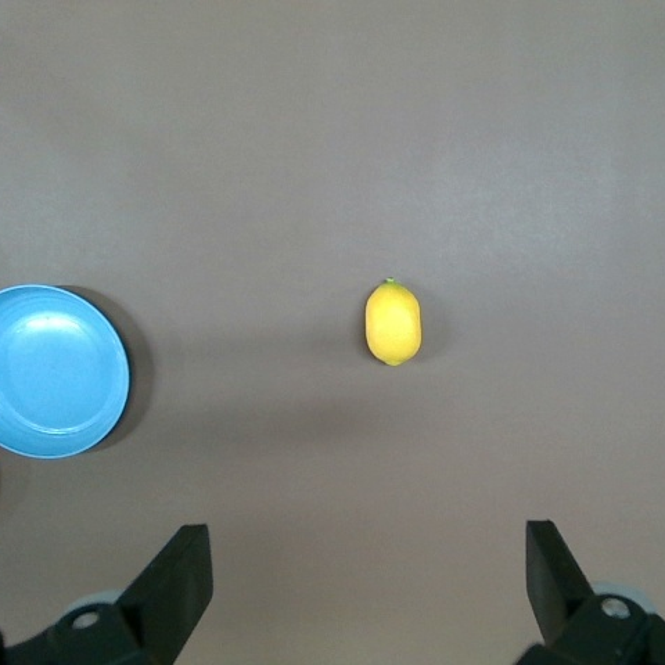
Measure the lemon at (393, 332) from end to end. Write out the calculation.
Real span ≈ 9.0 cm
Edge pixels: (393, 280), (393, 365)
Span in the image = 365 - 280 = 85 px
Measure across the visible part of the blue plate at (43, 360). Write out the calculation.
Real span ≈ 19.8 cm
Edge pixels: (44, 286), (44, 457)
Span in the image = 457 - 286 = 171 px
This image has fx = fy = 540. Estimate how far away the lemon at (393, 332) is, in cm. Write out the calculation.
Depth = focal length × real span / span in the image = 540 × 9.0 / 85 = 57.2 cm
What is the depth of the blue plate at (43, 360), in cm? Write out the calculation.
Depth = focal length × real span / span in the image = 540 × 19.8 / 171 = 62.5 cm
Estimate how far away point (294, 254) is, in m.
0.598
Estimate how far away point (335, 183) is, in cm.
58.7
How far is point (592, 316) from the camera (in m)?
0.601
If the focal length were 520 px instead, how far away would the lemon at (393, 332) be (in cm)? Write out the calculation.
Depth = focal length × real span / span in the image = 520 × 9.0 / 85 = 55.1 cm
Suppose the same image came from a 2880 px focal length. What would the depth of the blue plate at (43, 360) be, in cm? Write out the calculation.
Depth = focal length × real span / span in the image = 2880 × 19.8 / 171 = 333.5 cm
